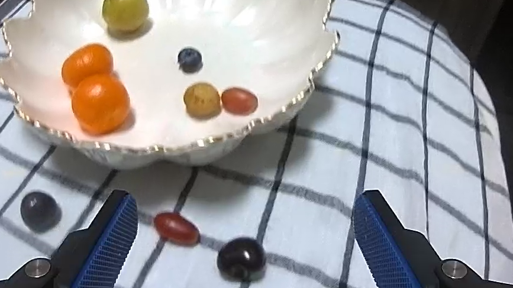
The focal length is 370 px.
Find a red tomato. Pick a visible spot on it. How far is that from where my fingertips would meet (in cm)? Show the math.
Where the fingertips would meet: pixel (248, 195), depth ~ 12.9 cm
Red tomato: pixel (176, 227), depth ~ 21.2 cm
Forward = object depth - fingertip depth = 21.2 - 12.9 = 8.3 cm
Right of the fingertips ~ -4.4 cm
Down from the fingertips ~ 4.5 cm
Straight-line distance = sqrt(forward**2 + right**2 + down**2) = sqrt(8.3**2 + (-4.4)**2 + 4.5**2) = 10.4 cm
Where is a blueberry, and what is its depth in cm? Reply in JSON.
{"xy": [189, 58], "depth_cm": 30.9}
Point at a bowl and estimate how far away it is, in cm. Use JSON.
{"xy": [288, 19], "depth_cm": 32.9}
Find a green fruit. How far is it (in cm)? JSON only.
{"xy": [125, 7], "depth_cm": 32.4}
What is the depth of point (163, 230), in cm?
21.3
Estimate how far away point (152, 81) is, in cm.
30.9
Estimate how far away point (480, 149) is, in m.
0.26
